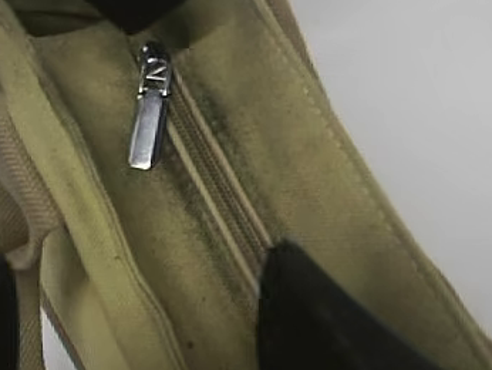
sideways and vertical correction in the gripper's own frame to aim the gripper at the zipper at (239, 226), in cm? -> 3.0 centimeters to the right, then 2.6 centimeters down
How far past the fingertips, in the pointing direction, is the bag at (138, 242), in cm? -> 7.4 centimeters
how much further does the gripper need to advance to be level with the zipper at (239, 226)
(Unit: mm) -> 72 millimeters
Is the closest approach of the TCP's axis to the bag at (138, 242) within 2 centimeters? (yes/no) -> no
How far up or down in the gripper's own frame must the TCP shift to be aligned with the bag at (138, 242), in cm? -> 3.2 centimeters down
